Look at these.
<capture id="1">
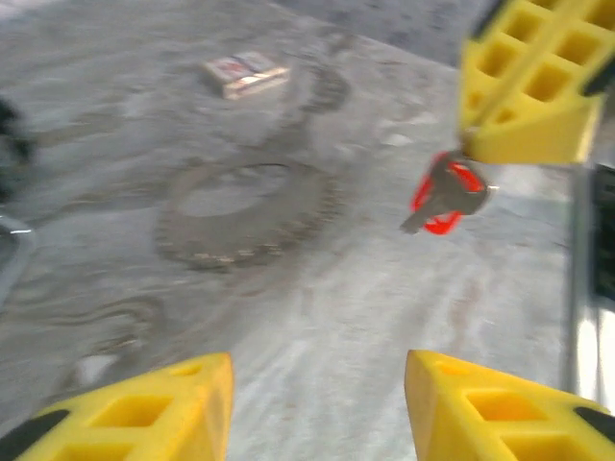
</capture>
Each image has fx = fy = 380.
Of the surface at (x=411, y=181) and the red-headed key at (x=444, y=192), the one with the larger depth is the surface at (x=411, y=181).
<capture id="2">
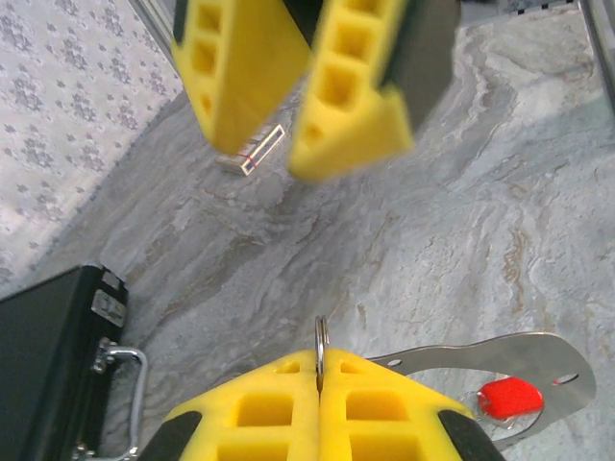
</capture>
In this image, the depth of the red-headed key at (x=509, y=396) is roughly 231 millimeters.
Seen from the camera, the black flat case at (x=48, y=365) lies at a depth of 315 millimeters.
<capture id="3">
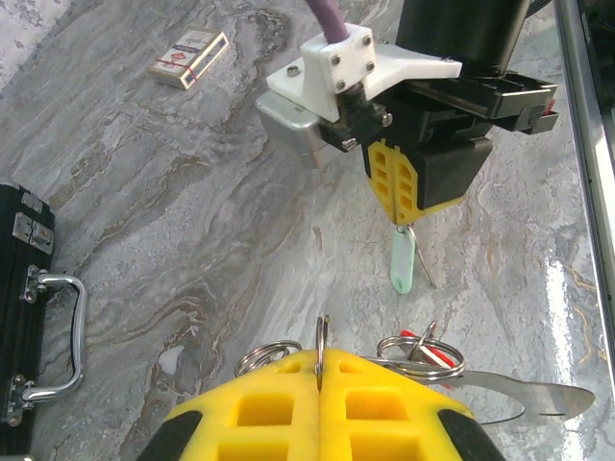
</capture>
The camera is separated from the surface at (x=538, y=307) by 248 millimeters.
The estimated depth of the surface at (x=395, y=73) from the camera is 147 millimeters.
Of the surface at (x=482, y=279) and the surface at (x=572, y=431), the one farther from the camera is the surface at (x=482, y=279).
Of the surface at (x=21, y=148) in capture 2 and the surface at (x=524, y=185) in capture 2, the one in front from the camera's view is the surface at (x=524, y=185) in capture 2.
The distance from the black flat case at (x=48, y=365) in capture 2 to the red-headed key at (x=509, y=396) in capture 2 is 355 millimeters.
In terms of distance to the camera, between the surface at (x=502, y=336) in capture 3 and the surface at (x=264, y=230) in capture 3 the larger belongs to the surface at (x=264, y=230) in capture 3.
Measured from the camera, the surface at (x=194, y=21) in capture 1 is 549 millimeters away.
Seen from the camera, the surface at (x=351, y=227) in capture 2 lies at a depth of 378 millimeters.
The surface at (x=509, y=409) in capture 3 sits 224 millimeters from the camera.
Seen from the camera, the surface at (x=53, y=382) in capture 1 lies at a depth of 230 millimeters.
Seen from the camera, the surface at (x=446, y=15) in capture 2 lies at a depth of 101 millimeters.
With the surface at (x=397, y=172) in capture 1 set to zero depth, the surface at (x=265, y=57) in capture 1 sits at 77 millimeters.
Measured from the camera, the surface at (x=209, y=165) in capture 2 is 557 millimeters away.
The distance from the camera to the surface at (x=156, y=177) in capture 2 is 595 millimeters.
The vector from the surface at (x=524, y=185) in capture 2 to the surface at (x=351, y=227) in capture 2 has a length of 160 millimeters.
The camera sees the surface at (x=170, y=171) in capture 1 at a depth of 355 millimeters.
